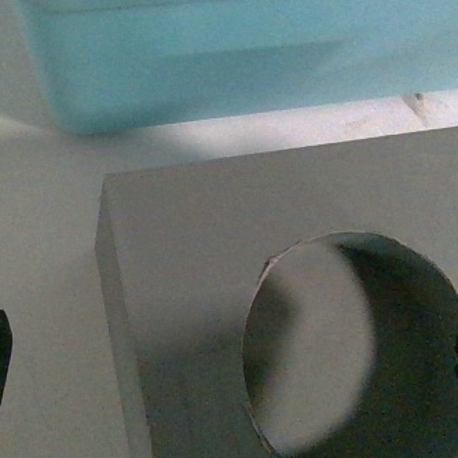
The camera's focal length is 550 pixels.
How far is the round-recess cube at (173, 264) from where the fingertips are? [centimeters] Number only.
1.3
